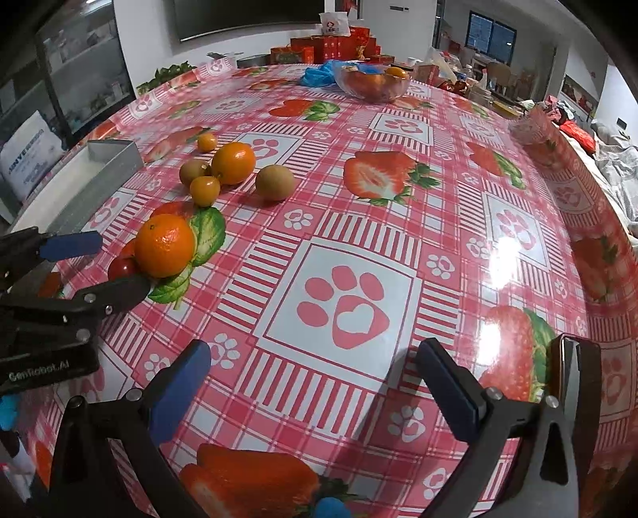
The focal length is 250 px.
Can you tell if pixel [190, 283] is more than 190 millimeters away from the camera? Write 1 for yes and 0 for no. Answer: 0
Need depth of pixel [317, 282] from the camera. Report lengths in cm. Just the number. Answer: 13.3
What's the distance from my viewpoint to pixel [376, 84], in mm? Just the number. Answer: 267
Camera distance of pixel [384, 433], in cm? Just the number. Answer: 9.0
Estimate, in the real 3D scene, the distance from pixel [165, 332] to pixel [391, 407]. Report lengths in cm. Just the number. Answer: 12.4
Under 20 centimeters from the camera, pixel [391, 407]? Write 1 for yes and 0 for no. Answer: 1
